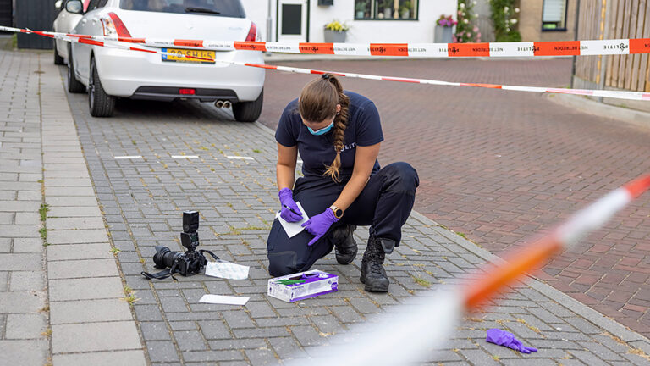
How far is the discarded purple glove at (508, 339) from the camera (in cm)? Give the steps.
Endpoints: (486, 333), (537, 349)
Actual size ≈ 24.5 cm
Size in the image = sqrt((537 - 486)^2 + (349 - 333)^2) = 53 px
Focal length ≈ 780 px
Depth = focal length * actual size / size in the image = 780 * 24.5 / 53 = 360.6 cm
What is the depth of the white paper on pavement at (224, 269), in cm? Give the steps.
Endpoints: (205, 267), (249, 273)
Actual size ≈ 24.5 cm
Size in the image = sqrt((249 - 205)^2 + (273 - 267)^2) = 44 px
Depth = focal length * actual size / size in the image = 780 * 24.5 / 44 = 434.3 cm
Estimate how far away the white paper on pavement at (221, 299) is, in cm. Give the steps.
Endpoints: (200, 298), (248, 301)
Actual size ≈ 24.4 cm
Size in the image = sqrt((248 - 200)^2 + (301 - 298)^2) = 48 px
Depth = focal length * actual size / size in the image = 780 * 24.4 / 48 = 396.5 cm
